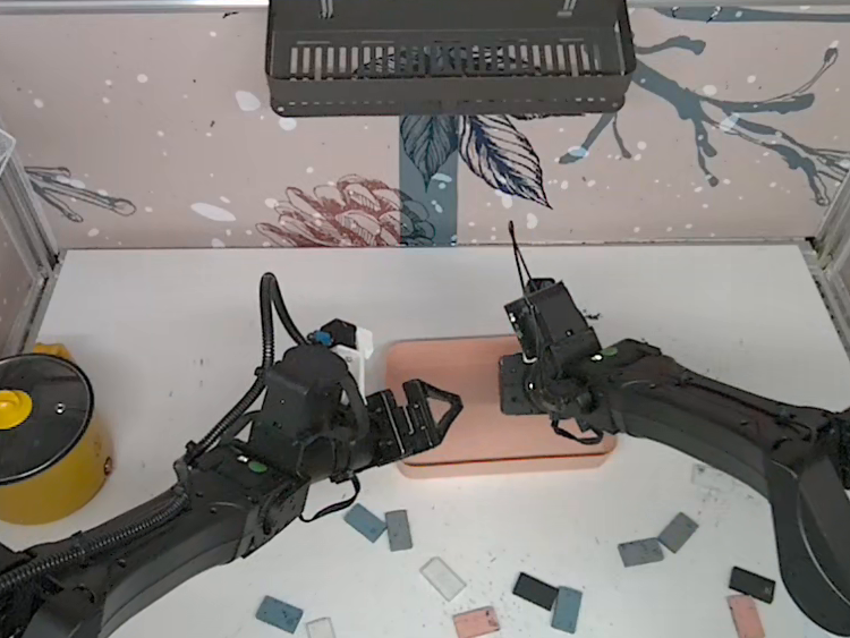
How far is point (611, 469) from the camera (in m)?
0.988
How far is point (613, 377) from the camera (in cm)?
69.1
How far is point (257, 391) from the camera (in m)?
0.687
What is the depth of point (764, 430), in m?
0.567
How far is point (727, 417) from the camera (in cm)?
60.4
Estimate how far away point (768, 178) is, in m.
1.180
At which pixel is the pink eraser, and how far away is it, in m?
(481, 621), 0.870 m
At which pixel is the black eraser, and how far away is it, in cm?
(528, 588), 90.1 cm
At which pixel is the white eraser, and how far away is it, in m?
(449, 584), 0.901 m
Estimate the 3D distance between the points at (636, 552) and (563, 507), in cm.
9.3
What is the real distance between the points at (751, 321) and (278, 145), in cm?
70.3
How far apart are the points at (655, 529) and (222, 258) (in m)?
0.727
